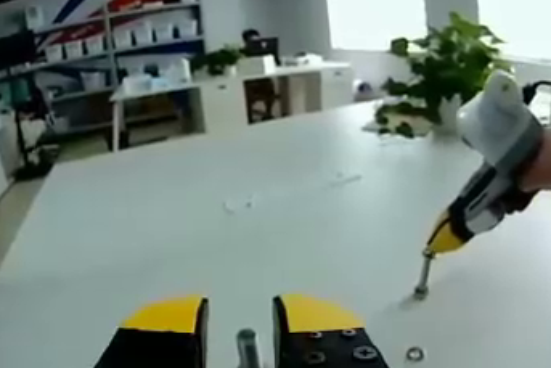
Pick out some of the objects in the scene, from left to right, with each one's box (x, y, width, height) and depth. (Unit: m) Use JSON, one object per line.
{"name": "white storage bin", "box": [82, 71, 24, 21], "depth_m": 5.183}
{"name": "white desk", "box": [109, 61, 244, 92], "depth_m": 3.095}
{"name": "white storage bin", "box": [112, 27, 21, 23], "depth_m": 5.080}
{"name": "white storage bin", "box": [133, 21, 21, 26], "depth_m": 5.145}
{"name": "white storage bin", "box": [154, 22, 21, 21], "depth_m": 5.259}
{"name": "green potted plant", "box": [193, 45, 50, 31], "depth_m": 3.471}
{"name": "white cabinet", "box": [194, 77, 53, 56], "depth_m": 3.095}
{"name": "green potted plant", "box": [376, 11, 132, 126], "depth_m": 0.777}

